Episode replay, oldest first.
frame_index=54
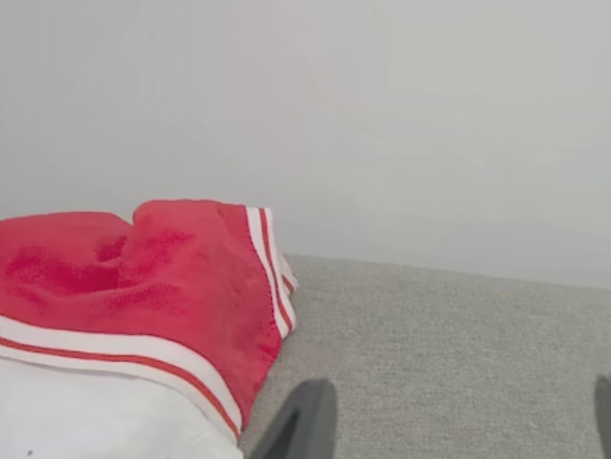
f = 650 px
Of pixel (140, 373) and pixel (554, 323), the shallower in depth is pixel (140, 373).
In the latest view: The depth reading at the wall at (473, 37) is 54.5 cm.
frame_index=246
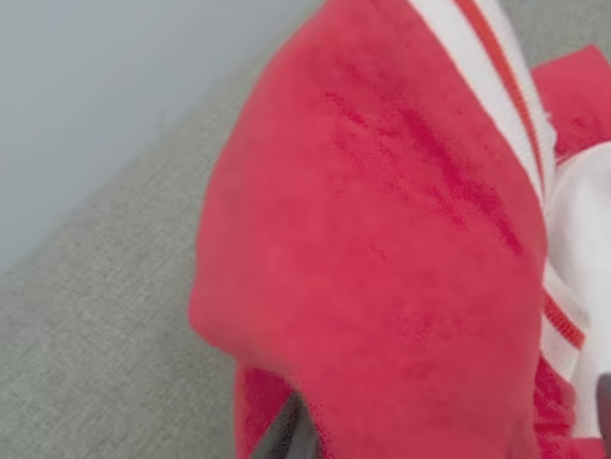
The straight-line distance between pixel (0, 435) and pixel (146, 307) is 6.0 cm.
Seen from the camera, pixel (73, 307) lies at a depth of 25.9 cm.
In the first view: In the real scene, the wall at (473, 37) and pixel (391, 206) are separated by 16.9 cm, point to point.
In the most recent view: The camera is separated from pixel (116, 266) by 26.7 cm.
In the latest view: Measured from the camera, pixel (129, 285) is 26.0 cm away.
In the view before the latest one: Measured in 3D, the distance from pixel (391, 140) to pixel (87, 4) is 25.8 cm.
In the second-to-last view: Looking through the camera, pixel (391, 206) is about 62.4 cm away.
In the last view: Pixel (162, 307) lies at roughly 25.0 cm from the camera.
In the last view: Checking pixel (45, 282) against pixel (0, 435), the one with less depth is pixel (0, 435).
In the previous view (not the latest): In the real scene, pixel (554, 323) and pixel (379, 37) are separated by 29.0 cm, point to point.
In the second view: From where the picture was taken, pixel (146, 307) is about 25.2 cm away.
